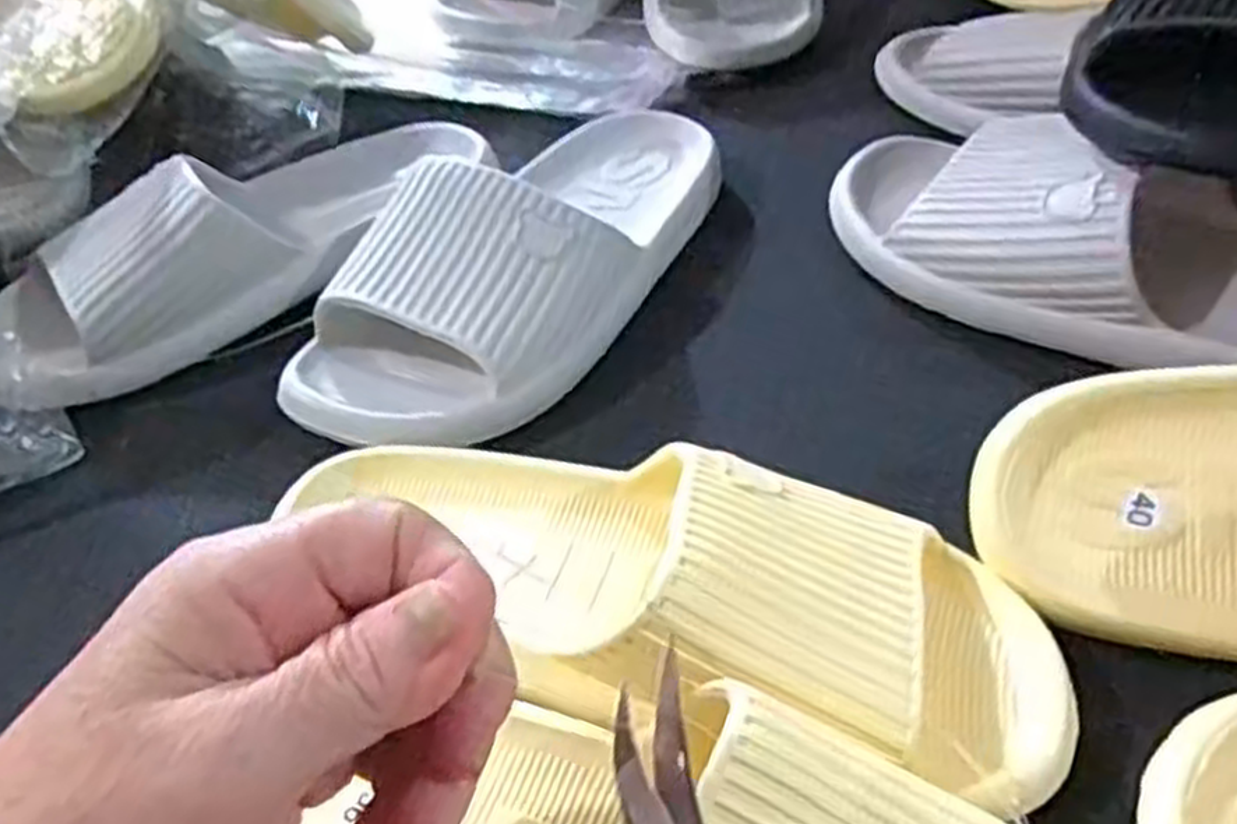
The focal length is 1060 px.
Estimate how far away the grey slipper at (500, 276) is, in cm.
46.5
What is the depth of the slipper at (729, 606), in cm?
32.0
